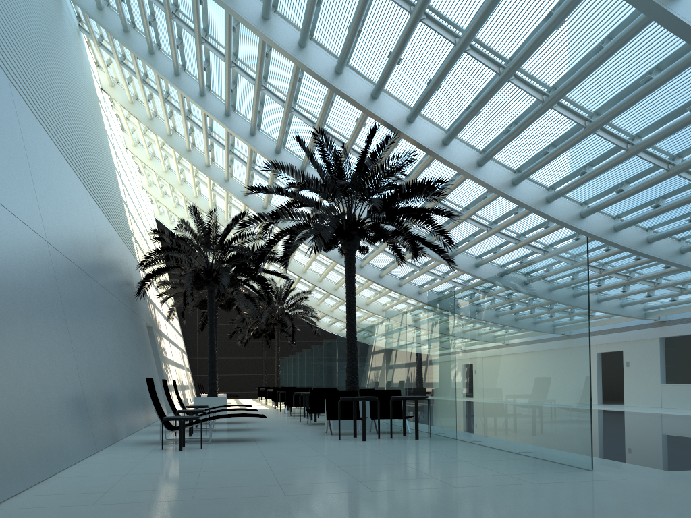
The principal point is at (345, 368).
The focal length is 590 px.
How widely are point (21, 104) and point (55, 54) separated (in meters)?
5.95

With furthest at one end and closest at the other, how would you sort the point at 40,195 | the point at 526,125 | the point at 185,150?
the point at 185,150 > the point at 526,125 > the point at 40,195

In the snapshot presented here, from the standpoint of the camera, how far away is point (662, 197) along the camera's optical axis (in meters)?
13.0

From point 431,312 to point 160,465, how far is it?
534cm

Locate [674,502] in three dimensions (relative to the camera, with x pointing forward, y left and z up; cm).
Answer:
(488, -273, -111)

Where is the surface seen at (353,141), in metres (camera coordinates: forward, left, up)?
(15.64, -0.22, 6.02)

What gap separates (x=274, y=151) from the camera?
62.0 ft

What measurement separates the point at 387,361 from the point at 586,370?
6732 millimetres

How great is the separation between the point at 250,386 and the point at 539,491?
38.7m

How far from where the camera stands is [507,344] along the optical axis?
8.54 meters

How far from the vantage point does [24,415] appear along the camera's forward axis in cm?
620

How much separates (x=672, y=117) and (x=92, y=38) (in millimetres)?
19082

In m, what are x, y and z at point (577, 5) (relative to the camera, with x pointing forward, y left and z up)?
(8.59, -3.38, 5.31)

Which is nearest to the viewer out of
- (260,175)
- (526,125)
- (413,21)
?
(413,21)

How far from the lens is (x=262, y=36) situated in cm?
1289

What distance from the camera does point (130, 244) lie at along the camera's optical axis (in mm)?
20962

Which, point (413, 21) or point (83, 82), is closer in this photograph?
point (413, 21)

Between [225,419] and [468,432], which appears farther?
[225,419]

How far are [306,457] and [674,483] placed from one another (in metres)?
4.43

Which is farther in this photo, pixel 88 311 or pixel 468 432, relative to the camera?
pixel 88 311

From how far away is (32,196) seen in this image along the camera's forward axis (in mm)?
8633

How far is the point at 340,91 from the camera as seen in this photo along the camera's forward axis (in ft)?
43.1

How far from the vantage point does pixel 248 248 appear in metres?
18.1
